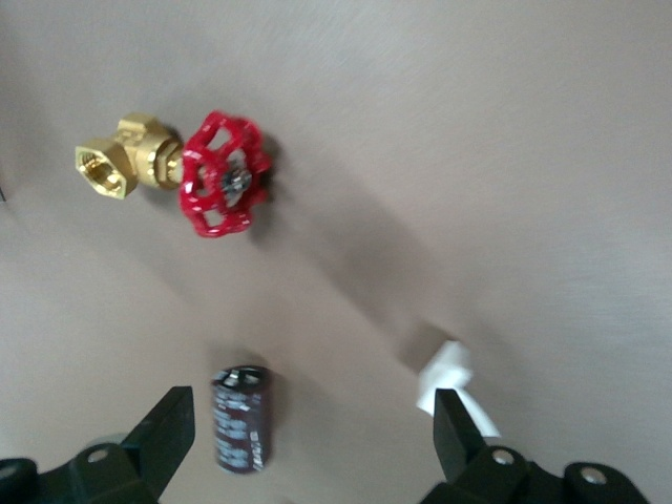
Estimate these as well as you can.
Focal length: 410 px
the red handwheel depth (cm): 14.9
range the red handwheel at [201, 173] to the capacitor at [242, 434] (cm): 12.6
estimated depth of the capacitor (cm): 19.7
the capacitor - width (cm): 2.8
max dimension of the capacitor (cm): 5.2
